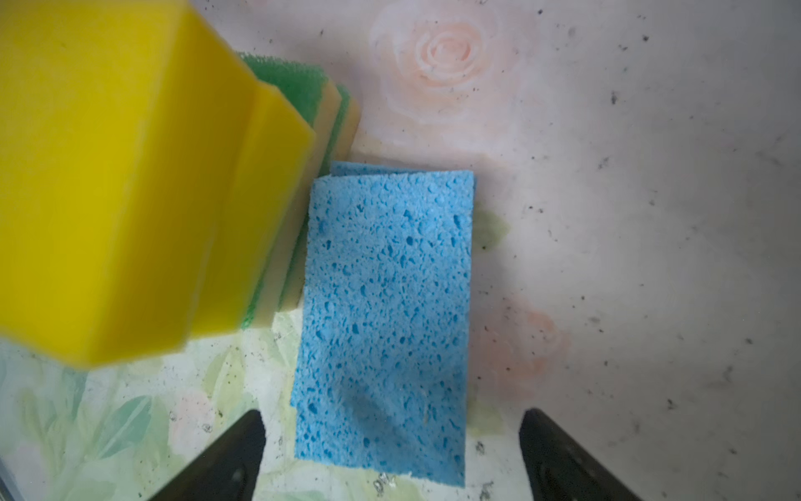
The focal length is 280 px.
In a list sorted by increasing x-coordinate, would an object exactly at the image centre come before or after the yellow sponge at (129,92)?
after
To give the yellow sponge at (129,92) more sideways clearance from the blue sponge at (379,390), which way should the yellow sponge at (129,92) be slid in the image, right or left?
left
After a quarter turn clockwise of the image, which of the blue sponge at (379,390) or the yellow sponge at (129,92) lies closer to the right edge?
the yellow sponge
